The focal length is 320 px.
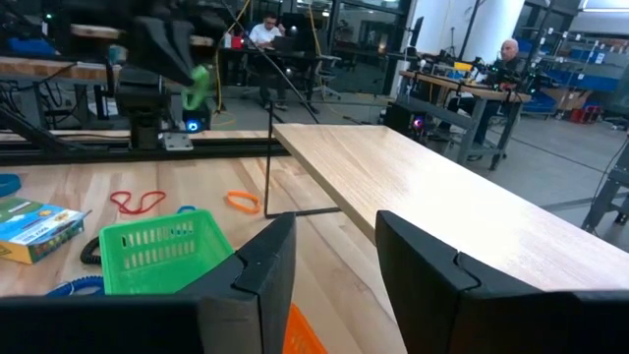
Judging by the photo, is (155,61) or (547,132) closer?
(155,61)

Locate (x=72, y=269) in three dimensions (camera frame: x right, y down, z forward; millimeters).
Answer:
(-262, 103, 345)

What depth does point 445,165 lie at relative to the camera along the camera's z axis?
1.278ft

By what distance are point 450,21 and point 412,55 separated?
2.169ft

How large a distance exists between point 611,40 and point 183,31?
18.562 feet

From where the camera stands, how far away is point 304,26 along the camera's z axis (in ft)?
13.004

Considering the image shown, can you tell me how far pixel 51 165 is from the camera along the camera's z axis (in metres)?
0.551

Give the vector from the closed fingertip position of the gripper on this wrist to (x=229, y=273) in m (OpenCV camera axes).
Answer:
(-0.028, 0.002, -0.044)

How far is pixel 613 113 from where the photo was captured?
14.637 ft

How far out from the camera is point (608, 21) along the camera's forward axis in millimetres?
4048

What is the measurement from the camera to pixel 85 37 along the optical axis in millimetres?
315

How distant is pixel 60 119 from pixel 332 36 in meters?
3.124

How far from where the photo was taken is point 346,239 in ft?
1.551

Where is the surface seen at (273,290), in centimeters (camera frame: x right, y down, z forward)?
(-0.9, 2.5, 7.0)

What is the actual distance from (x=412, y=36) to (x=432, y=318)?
4219 mm

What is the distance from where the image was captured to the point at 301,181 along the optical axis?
632 millimetres

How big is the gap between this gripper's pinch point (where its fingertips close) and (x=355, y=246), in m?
0.364

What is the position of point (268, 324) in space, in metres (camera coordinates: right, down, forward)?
(-0.009, 0.032, 0.067)

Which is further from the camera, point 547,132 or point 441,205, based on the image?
point 547,132

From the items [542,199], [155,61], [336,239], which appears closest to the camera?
[155,61]

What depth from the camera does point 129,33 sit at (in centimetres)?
33.7

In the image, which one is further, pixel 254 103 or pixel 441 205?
pixel 254 103

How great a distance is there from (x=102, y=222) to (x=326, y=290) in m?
0.311

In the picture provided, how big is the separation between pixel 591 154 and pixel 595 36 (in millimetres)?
1536

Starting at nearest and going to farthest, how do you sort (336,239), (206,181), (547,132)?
(336,239) → (206,181) → (547,132)

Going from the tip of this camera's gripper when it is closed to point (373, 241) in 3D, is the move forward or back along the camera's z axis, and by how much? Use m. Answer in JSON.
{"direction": "forward", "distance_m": 0.126}

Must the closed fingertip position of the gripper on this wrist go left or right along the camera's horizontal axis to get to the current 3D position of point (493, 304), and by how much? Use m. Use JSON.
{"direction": "right", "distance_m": 0.018}
